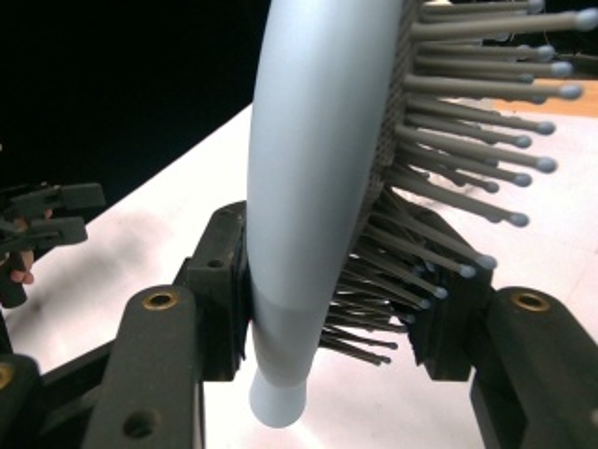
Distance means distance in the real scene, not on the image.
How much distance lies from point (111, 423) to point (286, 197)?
3.8cm

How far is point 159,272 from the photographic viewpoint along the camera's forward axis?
0.407 meters

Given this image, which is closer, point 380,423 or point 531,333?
point 531,333

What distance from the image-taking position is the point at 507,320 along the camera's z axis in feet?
0.226

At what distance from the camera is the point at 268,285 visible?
0.248ft

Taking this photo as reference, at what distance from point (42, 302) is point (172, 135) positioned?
0.907 metres

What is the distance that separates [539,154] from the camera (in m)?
0.347

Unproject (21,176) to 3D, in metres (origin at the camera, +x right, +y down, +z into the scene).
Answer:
(-0.715, -0.123, 1.021)

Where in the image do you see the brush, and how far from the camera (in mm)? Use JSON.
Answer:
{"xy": [314, 188], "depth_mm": 61}

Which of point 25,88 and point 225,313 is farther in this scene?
point 25,88

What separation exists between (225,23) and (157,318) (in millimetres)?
1381

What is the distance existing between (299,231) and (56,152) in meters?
1.200

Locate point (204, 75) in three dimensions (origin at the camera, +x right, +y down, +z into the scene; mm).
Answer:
(-299, -470, 1274)

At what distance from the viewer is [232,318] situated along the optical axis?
0.079 meters

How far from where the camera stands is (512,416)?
0.066 meters

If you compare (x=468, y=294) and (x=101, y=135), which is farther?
(x=101, y=135)

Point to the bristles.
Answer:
(475, 158)

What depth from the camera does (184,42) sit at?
1.200 metres

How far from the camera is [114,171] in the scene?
117.4 cm
